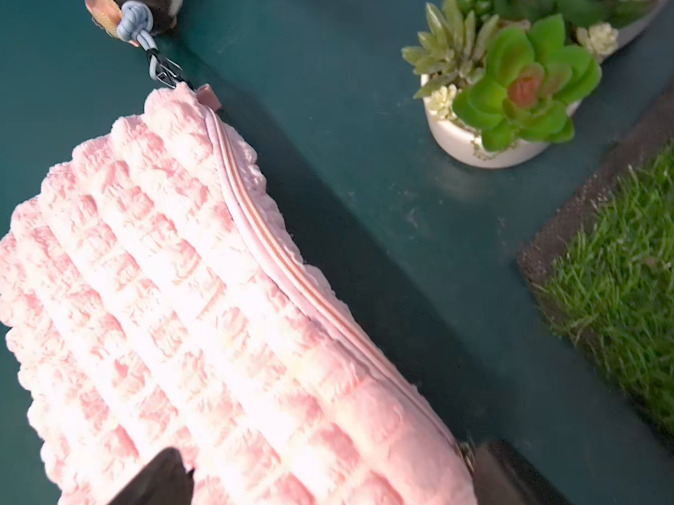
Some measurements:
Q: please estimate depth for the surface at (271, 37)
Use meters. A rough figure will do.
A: 0.29m
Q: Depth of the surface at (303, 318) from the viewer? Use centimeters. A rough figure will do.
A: 16cm
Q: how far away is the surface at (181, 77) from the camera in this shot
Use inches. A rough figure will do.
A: 12in
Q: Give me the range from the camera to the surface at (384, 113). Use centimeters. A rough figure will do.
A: 25cm
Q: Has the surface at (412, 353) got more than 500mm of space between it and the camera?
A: no
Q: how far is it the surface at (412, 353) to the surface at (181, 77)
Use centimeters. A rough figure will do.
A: 27cm
